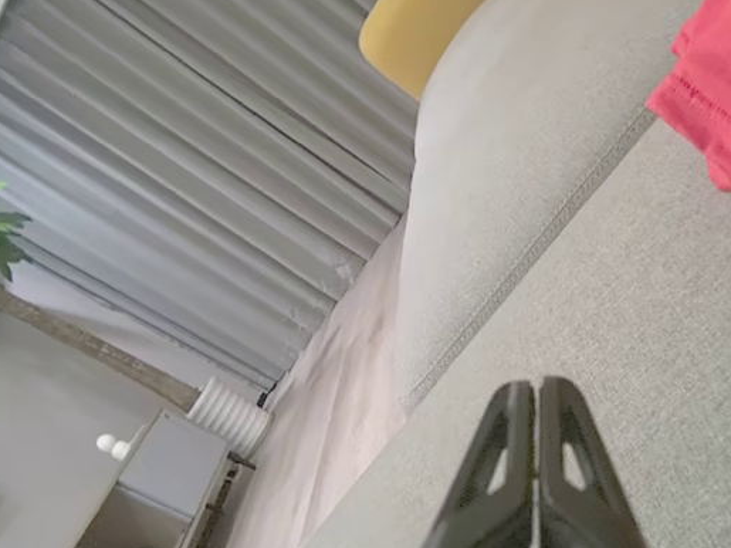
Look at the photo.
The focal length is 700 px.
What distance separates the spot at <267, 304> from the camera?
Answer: 4.17 meters
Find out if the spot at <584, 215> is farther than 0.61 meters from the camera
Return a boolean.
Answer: false
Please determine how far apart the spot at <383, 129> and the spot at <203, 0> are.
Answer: 0.99 meters
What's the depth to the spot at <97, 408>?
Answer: 3.53 meters
